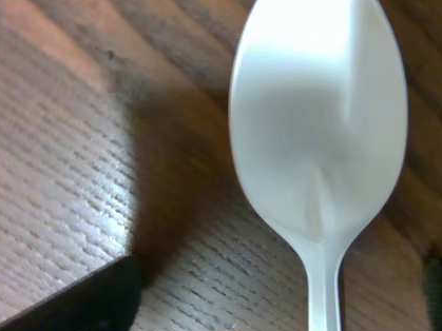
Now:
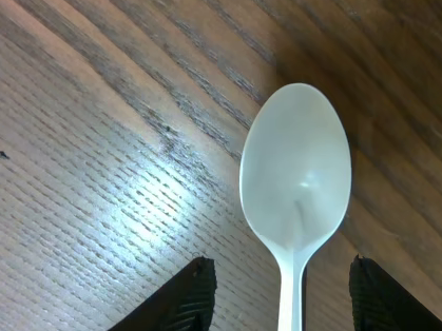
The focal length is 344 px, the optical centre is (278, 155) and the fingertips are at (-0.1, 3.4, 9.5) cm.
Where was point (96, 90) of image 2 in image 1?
out of view
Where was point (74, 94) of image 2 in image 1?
out of view
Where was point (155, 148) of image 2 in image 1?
[94, 85]
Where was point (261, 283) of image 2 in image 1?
[262, 281]
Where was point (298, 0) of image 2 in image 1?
out of view
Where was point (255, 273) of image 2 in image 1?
[253, 268]
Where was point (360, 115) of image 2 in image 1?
[409, 24]
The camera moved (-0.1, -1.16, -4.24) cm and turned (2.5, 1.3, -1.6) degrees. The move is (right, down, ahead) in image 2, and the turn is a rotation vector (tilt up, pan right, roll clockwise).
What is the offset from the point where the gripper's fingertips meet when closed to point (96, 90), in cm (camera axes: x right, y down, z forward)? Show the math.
Match in image 1: out of view, so can't triangulate
Depth by eye: about 11.8 cm
Right of the camera = (x - centre x) * depth / focal length = (96 - 278) * 11.8 / 344 = -6.2 cm
Down from the camera = (y - centre y) * depth / focal length = (90 - 155) * 11.8 / 344 = -2.2 cm
From the fingertips = (right, down, depth) - fingertips = (-6.2, -2.2, 11.8) - (-0.1, 3.4, 9.5) = (-6.1, -5.6, 2.3) cm
Would the fingertips close on that exact spot? no
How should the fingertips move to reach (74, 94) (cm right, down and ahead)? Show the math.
Match in image 1: out of view, so can't triangulate
Depth by eye: about 11.8 cm
Right of the camera = (x - centre x) * depth / focal length = (74 - 278) * 11.8 / 344 = -7.0 cm
Down from the camera = (y - centre y) * depth / focal length = (94 - 155) * 11.8 / 344 = -2.1 cm
From the fingertips = (right, down, depth) - fingertips = (-7.0, -2.1, 11.8) - (-0.1, 3.4, 9.5) = (-6.9, -5.5, 2.3) cm
Would the fingertips close on that exact spot? no
